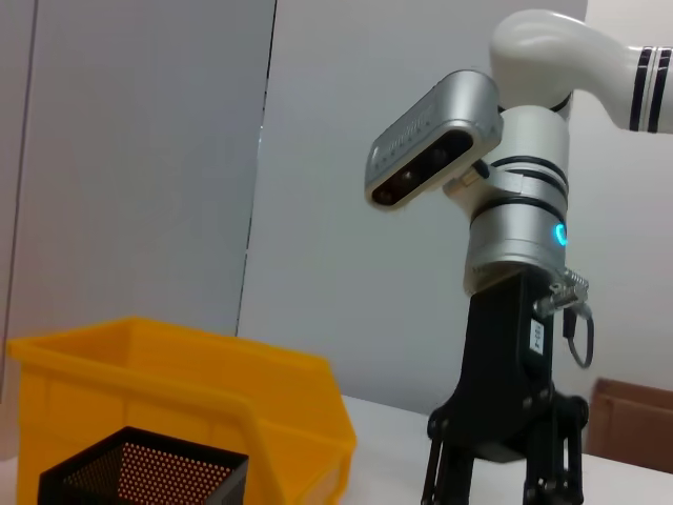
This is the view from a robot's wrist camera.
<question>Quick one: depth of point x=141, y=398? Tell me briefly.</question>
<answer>Close to 16 inches.</answer>
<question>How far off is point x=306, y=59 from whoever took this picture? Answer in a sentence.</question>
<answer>The camera is 34 inches from point x=306, y=59.</answer>
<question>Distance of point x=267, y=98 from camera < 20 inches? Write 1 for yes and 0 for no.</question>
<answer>0</answer>
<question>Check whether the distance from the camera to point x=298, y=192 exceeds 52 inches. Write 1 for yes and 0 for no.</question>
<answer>0</answer>
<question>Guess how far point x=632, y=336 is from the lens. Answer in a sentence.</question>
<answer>That's 94 inches.</answer>
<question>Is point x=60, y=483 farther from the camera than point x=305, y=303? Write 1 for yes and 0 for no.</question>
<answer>0</answer>
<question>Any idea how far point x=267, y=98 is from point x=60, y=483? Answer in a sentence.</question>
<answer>It comes to 27 inches.</answer>
